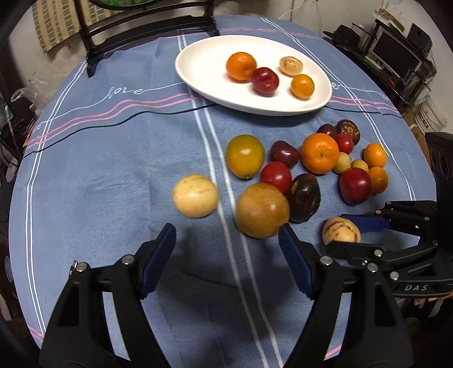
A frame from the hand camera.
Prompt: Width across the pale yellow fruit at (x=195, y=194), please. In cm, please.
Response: 3.6cm

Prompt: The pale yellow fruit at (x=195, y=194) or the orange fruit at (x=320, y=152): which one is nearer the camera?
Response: the pale yellow fruit

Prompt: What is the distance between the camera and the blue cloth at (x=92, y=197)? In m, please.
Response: 0.151m

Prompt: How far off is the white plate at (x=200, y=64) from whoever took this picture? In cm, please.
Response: 24.6cm

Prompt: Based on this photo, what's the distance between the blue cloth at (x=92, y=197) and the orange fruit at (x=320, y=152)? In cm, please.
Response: 24.9cm

